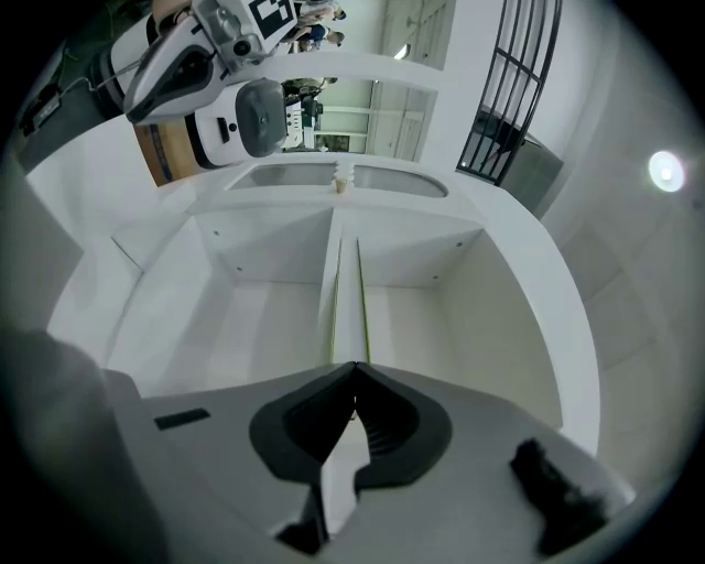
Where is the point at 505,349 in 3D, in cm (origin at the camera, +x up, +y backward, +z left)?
(-12.4, -22.8, -27.2)

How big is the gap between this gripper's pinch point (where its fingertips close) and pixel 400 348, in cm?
31.2

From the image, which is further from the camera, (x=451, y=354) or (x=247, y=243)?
(x=451, y=354)

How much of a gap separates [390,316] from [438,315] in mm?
143

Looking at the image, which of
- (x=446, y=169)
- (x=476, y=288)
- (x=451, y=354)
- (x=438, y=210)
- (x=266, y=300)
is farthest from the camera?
(x=446, y=169)

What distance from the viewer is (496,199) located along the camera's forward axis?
1.218 metres

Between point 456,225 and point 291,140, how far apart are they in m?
4.490

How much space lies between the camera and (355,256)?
0.723ft

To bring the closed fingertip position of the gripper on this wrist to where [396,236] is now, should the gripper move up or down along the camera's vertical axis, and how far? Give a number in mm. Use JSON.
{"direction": "up", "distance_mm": 145}

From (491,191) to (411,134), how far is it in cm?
117.7

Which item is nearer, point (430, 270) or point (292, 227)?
point (292, 227)

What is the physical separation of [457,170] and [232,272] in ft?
7.796

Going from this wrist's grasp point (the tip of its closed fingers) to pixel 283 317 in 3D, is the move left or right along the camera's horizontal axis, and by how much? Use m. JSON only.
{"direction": "left", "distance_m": 0.173}

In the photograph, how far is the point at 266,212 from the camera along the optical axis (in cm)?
27.4

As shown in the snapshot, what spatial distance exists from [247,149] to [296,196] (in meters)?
0.995

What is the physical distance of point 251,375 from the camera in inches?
12.10

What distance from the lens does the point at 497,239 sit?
0.280m

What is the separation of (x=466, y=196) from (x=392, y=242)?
245 millimetres

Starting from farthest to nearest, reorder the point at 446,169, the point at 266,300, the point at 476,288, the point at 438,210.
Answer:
the point at 446,169 > the point at 266,300 > the point at 476,288 > the point at 438,210

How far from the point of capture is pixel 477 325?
310mm

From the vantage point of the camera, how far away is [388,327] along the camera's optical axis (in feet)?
1.330

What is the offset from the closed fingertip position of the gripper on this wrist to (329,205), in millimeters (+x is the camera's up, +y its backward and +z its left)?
(185, -166, 37)

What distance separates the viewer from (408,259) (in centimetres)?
38.4

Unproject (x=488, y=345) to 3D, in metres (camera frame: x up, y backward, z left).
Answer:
(-0.128, -0.270, -0.268)

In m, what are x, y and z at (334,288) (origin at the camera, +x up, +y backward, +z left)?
(-0.007, -0.169, 0.021)

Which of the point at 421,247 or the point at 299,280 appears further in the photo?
the point at 299,280

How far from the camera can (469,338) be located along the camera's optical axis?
1.075 ft
